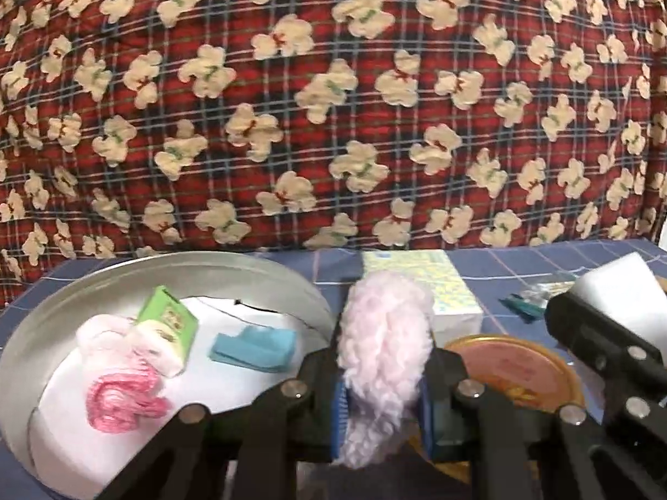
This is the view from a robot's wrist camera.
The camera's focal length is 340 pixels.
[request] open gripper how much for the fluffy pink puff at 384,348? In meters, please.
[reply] 0.023 m, roughly.
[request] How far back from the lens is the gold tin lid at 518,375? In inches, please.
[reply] The camera is 7.0 in from the gold tin lid at 518,375.
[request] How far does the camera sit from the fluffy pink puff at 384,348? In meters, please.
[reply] Its depth is about 0.090 m.
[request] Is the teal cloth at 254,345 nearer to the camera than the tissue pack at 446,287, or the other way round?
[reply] The teal cloth sits closer.
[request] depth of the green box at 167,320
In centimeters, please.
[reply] 22.0 cm.
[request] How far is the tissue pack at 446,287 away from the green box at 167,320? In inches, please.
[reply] I'd say 9.2 in.
